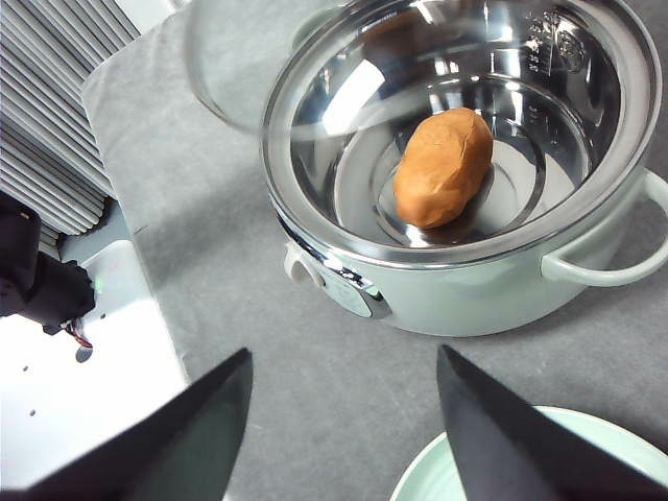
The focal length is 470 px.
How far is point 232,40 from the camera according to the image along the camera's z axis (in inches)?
24.34

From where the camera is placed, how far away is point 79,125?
58.29 inches

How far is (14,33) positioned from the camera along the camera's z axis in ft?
3.946

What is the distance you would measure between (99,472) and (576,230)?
0.227 meters

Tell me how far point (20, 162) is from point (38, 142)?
0.088 m

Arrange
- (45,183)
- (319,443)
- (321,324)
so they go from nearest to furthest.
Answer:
(319,443), (321,324), (45,183)

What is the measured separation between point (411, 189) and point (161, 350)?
29.2cm

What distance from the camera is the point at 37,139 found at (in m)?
1.452

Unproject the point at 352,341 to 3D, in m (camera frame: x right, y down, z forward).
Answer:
(0.007, 0.075, 0.381)

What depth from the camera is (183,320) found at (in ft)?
1.446

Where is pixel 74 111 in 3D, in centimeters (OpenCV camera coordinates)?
(-81.4, -41.9, 143.9)

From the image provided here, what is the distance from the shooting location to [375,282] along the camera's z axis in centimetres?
27.8

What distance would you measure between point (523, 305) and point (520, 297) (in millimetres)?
13

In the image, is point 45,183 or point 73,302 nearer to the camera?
point 73,302

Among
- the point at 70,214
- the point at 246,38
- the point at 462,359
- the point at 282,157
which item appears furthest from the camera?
the point at 70,214

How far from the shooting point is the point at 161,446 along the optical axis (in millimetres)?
78

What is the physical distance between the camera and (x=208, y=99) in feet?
1.898

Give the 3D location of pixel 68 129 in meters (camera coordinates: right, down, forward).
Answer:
(-0.853, -0.371, 1.474)

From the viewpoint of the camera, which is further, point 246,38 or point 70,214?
point 70,214

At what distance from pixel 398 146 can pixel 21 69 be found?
4.372 ft

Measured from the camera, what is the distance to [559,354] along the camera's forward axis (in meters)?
0.331

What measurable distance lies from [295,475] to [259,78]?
434 mm
